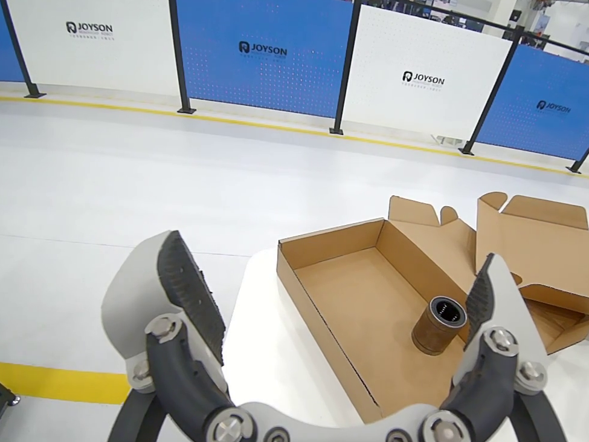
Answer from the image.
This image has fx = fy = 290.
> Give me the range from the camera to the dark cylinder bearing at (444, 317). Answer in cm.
approx. 39.1 cm
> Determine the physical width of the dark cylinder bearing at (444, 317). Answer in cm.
approx. 5.0 cm
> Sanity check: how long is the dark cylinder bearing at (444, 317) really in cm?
approx. 8.4 cm
